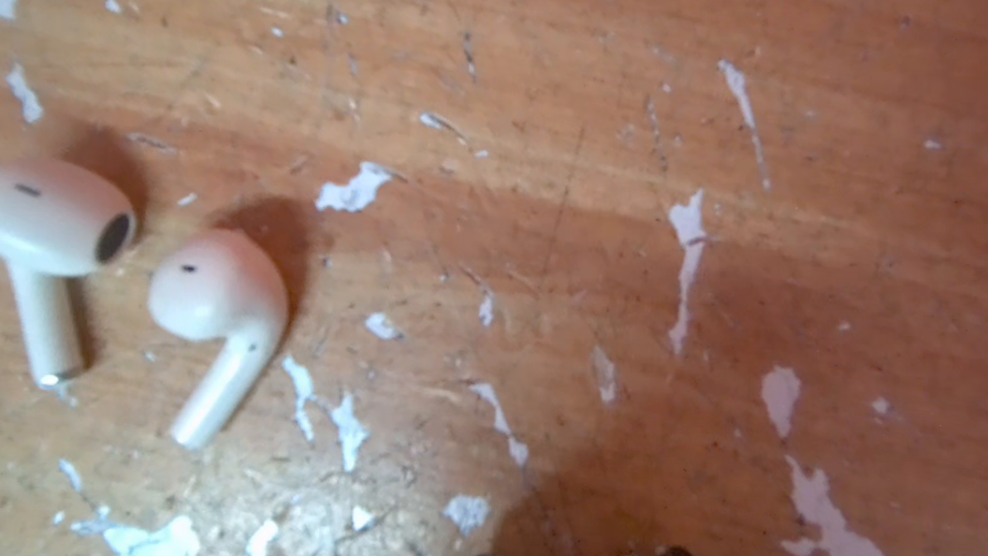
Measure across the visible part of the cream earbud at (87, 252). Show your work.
Actual size ≈ 1.9 cm
Edges: (12, 283), (133, 235)
Size in the image = √((133 − 12)² + (283 − 235)²) = 130 px
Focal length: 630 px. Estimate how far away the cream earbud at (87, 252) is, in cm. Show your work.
Depth = focal length × actual size / size in the image = 630 × 1.9 / 130 = 9.2 cm
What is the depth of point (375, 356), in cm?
9.9
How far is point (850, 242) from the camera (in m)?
0.097
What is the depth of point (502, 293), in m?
0.098
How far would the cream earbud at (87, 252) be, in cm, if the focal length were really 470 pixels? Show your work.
Depth = focal length × actual size / size in the image = 470 × 1.9 / 130 = 6.9 cm
